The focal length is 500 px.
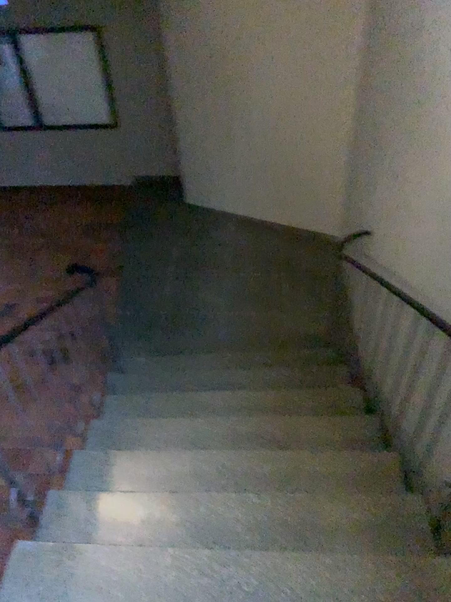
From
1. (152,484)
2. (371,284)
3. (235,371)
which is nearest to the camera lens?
(152,484)

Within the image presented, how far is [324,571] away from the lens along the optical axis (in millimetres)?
1760

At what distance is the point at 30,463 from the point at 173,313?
174 centimetres

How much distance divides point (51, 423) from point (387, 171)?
3.25 m

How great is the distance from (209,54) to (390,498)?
4.27 metres

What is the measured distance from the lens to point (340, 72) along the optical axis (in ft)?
14.0

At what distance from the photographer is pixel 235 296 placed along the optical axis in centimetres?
485

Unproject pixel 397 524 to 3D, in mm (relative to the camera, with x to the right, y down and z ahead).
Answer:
(702, 933, 2033)

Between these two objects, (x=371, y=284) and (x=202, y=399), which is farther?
(x=371, y=284)

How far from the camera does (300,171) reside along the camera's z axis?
4.99 m

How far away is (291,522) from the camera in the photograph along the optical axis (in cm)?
203

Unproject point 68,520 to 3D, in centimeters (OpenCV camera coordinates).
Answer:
(-65, 94, 209)

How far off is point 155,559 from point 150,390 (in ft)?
5.24

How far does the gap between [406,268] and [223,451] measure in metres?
1.55

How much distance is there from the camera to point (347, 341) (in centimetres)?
435

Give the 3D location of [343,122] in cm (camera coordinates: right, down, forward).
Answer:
(107, -156, 453)

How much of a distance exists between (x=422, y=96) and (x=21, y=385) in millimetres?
3780

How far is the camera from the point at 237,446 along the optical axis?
8.55 feet

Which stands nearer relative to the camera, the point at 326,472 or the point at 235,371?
the point at 326,472

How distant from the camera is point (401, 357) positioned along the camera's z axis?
9.99 feet

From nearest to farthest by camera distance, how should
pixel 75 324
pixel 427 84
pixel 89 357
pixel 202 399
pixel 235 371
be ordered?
pixel 427 84
pixel 202 399
pixel 235 371
pixel 89 357
pixel 75 324

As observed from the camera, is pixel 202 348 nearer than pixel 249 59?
Yes

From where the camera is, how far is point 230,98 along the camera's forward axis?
16.4 ft
